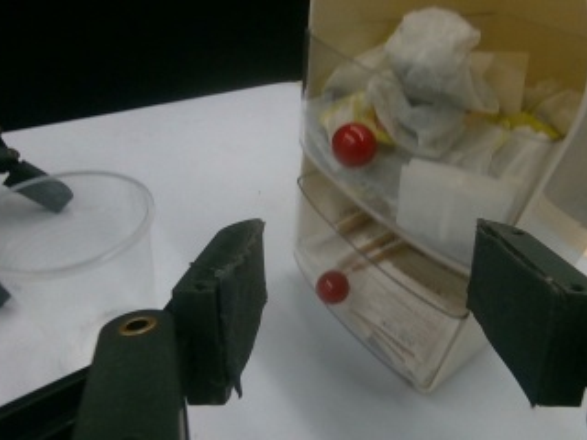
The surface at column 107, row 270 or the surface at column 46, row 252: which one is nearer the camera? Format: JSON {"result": "surface at column 107, row 270"}
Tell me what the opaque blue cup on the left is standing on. The cup on the left is clear rather than opaque blue, and it stands on a white surface.
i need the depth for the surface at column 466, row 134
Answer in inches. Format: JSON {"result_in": 5.5}
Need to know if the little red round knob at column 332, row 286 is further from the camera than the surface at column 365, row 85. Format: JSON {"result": true}
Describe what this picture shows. A gripper with dark jaws is in front of a small drawer unit with clear curved fronts and red knobs, filled with wrappers and other items, with a clear cup to the left on a white surface.
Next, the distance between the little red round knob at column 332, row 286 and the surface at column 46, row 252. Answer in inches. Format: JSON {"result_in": 5.5}
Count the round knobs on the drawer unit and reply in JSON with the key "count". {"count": 2}
